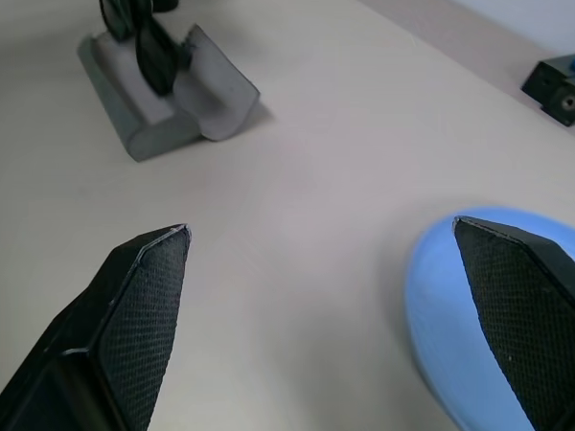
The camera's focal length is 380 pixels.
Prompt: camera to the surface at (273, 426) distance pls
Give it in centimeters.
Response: 19.2

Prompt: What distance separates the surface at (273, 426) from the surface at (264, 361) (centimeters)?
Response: 3.3

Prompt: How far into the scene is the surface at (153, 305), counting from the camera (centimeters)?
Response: 7.6

